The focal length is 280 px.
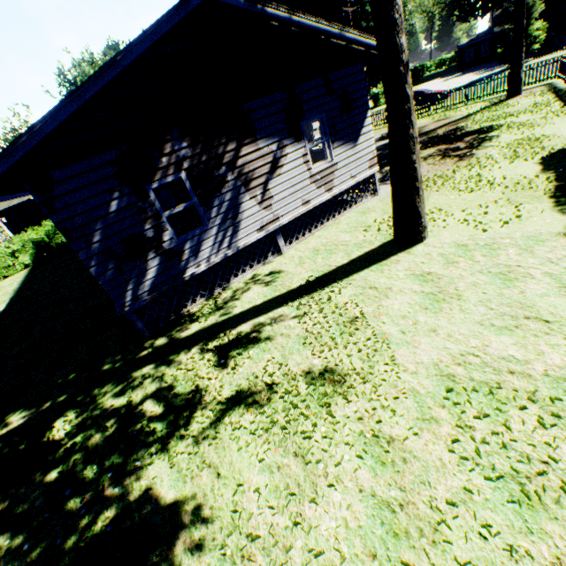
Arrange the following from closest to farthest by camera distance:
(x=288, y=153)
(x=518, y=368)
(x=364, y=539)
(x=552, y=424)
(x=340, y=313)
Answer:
(x=364, y=539) → (x=552, y=424) → (x=518, y=368) → (x=340, y=313) → (x=288, y=153)

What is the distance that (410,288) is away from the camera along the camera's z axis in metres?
6.24

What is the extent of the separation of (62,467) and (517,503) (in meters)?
6.93

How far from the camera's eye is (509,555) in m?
2.68

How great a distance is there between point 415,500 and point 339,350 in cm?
253

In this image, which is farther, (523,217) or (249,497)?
(523,217)

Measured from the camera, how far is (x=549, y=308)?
15.6ft

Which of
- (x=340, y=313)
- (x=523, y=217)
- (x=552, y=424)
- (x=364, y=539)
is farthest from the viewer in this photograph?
(x=523, y=217)

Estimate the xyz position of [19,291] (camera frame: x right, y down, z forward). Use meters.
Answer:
(-15.80, 0.50, 17.00)

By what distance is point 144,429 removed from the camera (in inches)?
209

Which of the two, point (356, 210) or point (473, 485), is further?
point (356, 210)

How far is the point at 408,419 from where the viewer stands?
13.1ft

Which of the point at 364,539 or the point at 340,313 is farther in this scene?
the point at 340,313

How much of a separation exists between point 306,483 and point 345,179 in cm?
943

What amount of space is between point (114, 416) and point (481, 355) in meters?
6.93

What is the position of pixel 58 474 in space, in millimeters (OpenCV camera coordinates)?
(-4026, 3438, 5082)

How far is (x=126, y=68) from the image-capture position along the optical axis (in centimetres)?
610

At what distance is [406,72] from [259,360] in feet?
22.0

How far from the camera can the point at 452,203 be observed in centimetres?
892

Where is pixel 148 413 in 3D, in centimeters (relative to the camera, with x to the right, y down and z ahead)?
(-268, 259, 562)

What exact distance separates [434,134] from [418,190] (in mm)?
13143

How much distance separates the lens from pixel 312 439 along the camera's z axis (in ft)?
13.7

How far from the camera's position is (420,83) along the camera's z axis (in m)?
50.4
